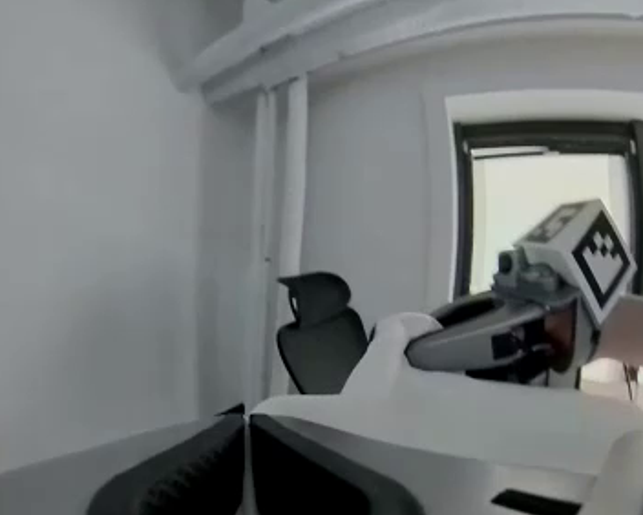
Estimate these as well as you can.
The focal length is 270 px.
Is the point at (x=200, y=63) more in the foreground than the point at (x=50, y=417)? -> no
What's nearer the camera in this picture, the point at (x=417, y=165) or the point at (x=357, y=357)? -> the point at (x=357, y=357)
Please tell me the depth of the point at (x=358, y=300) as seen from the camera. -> 129.6 cm
